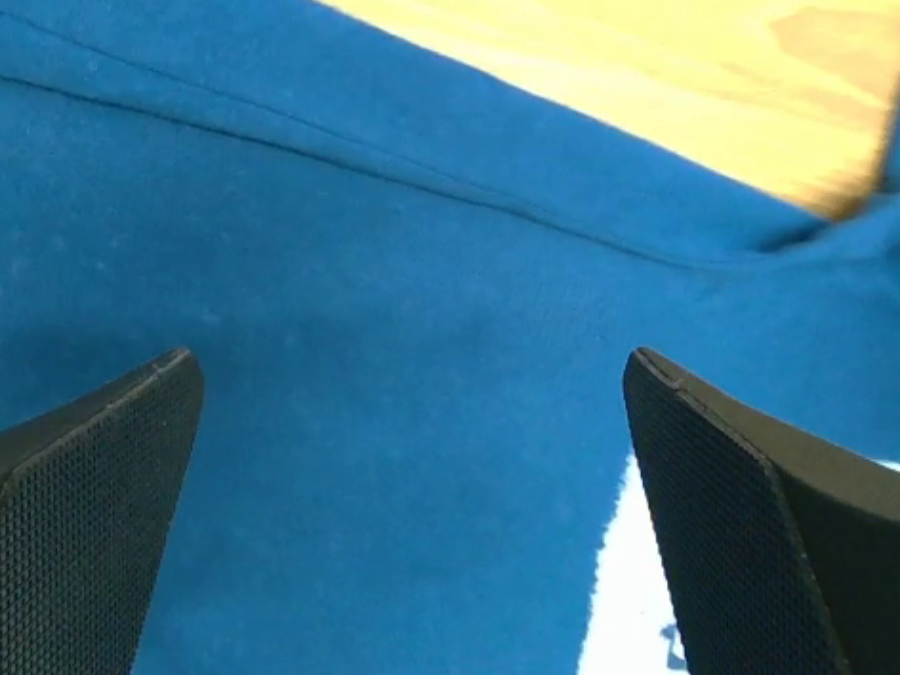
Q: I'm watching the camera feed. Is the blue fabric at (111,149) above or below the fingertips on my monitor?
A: The blue fabric at (111,149) appears above the fingertips in the image.
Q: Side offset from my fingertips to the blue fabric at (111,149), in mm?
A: Estimate: 70 millimetres left.
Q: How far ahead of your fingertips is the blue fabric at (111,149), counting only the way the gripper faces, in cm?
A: Estimated 5.1 centimetres.
